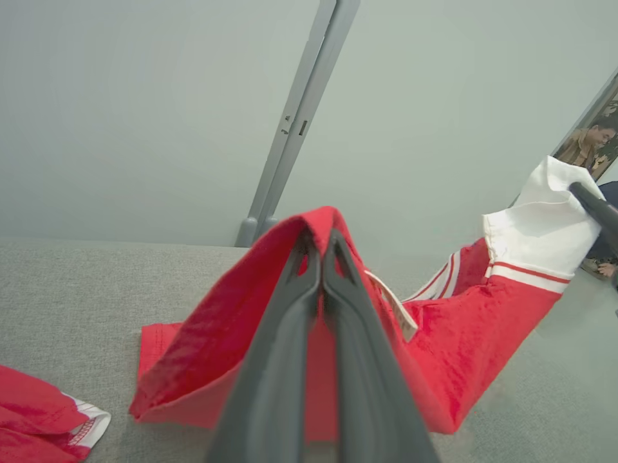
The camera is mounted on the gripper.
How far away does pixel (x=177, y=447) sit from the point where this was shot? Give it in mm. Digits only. 231
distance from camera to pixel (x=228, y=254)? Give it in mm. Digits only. 427
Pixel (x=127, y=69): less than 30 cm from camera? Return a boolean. False
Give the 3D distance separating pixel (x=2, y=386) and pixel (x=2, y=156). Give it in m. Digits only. 0.399
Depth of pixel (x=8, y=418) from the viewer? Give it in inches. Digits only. 7.3
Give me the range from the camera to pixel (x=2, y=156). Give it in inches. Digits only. 17.2
